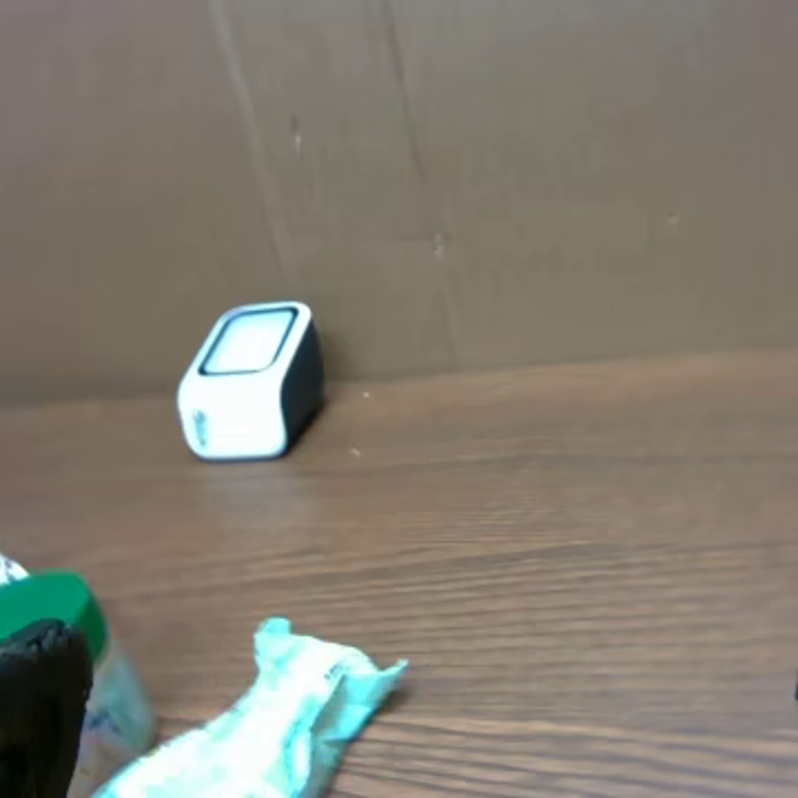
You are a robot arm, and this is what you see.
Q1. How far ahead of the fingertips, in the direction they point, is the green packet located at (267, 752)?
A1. approx. 12.2 centimetres

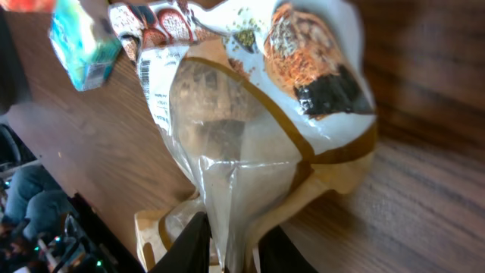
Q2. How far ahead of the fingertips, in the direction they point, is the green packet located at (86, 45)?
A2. approx. 10.3 centimetres

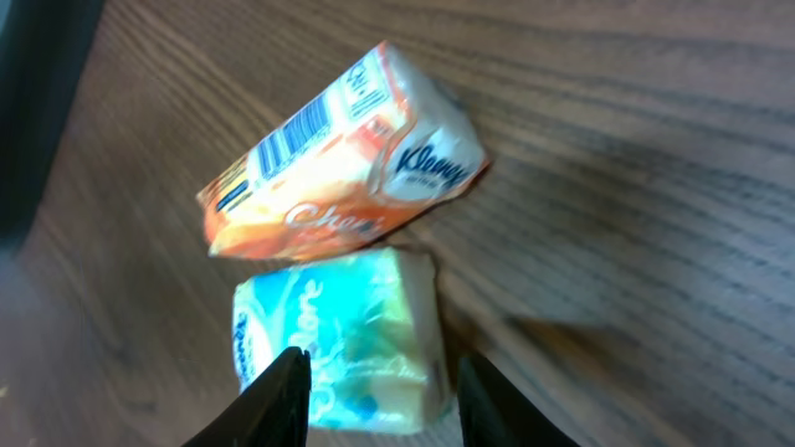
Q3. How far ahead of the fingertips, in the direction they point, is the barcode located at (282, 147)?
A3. approx. 3.5 centimetres

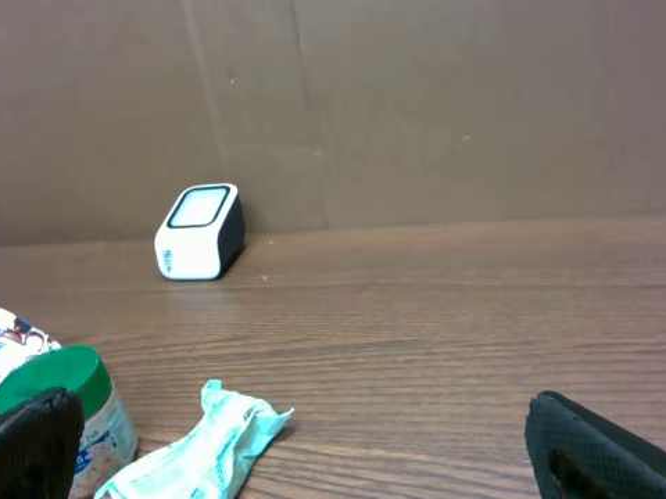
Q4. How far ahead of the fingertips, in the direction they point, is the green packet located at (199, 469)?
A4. approx. 12.2 centimetres

